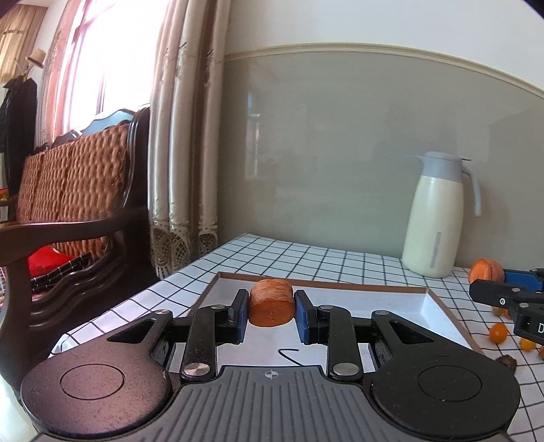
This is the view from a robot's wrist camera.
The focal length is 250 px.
Determine the distance from the shallow white box tray @ column 391, row 303 to the checked tablecloth @ column 306, row 255.
1: 17.6 cm
2: 27.1 cm

2

Measure the orange dried persimmon @ column 271, row 302 to pixel column 263, row 221, straight line.
1: 37.7 cm
2: 98.8 cm
3: 159.8 cm
4: 61.1 cm

4

Check if the checked tablecloth @ column 306, row 255 is closer to camera than the wooden wicker bench @ column 71, row 190.
1: Yes
2: No

1

How far is the orange dried persimmon @ column 271, row 302 from me, looking through this camera?
1: 12.8 cm
2: 9.0 cm
3: 18.3 cm
4: 6.3 cm

1

I'd like the distance from the camera to pixel column 377, row 279.
1: 48.2 cm
2: 16.6 cm
3: 9.8 cm
4: 28.3 cm

1

The cream thermos jug @ column 439, row 218 or the shallow white box tray @ column 391, row 303, which one's closer?
1: the cream thermos jug
2: the shallow white box tray

2

